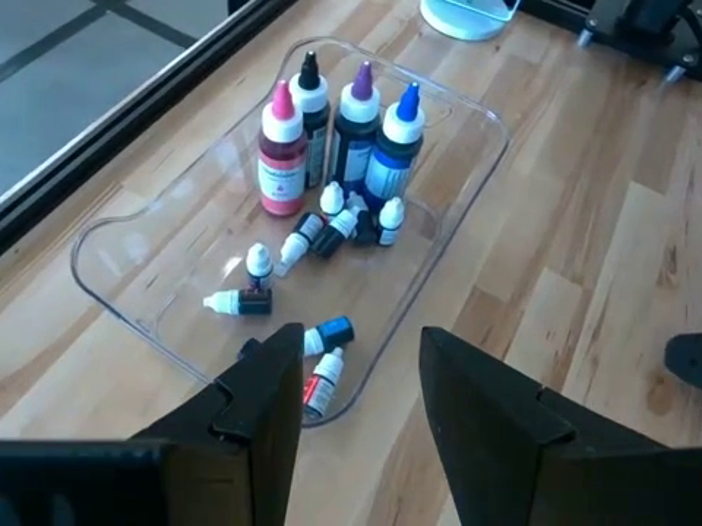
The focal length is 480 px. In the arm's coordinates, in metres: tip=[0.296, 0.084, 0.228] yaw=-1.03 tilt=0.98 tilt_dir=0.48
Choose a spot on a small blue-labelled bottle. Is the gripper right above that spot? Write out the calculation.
Small blue-labelled bottle: pixel (398, 148)
Going straight down, the gripper lands at: (310, 510)
Error right in the picture ≈ 0.050 m
Error up in the picture ≈ 0.217 m
Picture right, in the arm's axes = (cos(yaw), sin(yaw)) = (cos(-1.03), sin(-1.03)) = (0.515, -0.857)
Picture up, in the arm's axes = (-sin(yaw), cos(yaw)) = (0.857, 0.515)
Move = error right * picture right + error up * picture up = 0.050 * (0.515, -0.857) + 0.217 * (0.857, 0.515) = (0.212, 0.069) m
New position = tip + move = (0.296, 0.084) + (0.212, 0.069) = (0.508, 0.153) m
Length of the move = sqrt(0.212^2 + 0.069^2) = 0.223 m
Lined up (within 0.02 m)? 0.223 >= 0.02, so no
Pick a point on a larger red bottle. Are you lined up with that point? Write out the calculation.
Larger red bottle: pixel (281, 167)
Going straight down, the gripper lands at: (310, 510)
Error right in the picture ≈ -0.032 m
Error up in the picture ≈ 0.211 m
Picture right, in the arm's axes = (cos(yaw), sin(yaw)) = (cos(-1.03), sin(-1.03)) = (0.515, -0.857)
Picture up, in the arm's axes = (-sin(yaw), cos(yaw)) = (0.857, 0.515)
Move = error right * picture right + error up * picture up = -0.032 * (0.515, -0.857) + 0.211 * (0.857, 0.515) = (0.164, 0.136) m
New position = tip + move = (0.296, 0.084) + (0.164, 0.136) = (0.460, 0.220) m
Length of the move = sqrt(0.164^2 + 0.136^2) = 0.213 m
Lined up (within 0.02 m)? 0.213 >= 0.02, so no
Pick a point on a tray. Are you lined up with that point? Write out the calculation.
Tray: pixel (157, 256)
Going straight down, the gripper lands at: (310, 510)
Error right in the picture ≈ -0.125 m
Error up in the picture ≈ 0.174 m
Picture right, in the arm's axes = (cos(yaw), sin(yaw)) = (cos(-1.03), sin(-1.03)) = (0.515, -0.857)
Picture up, in the arm's axes = (-sin(yaw), cos(yaw)) = (0.857, 0.515)
Move = error right * picture right + error up * picture up = -0.125 * (0.515, -0.857) + 0.174 * (0.857, 0.515) = (0.085, 0.197) m
New position = tip + move = (0.296, 0.084) + (0.085, 0.197) = (0.381, 0.281) m
Length of the move = sqrt(0.085^2 + 0.197^2) = 0.215 m
Lined up (within 0.02 m)? 0.215 >= 0.02, so no
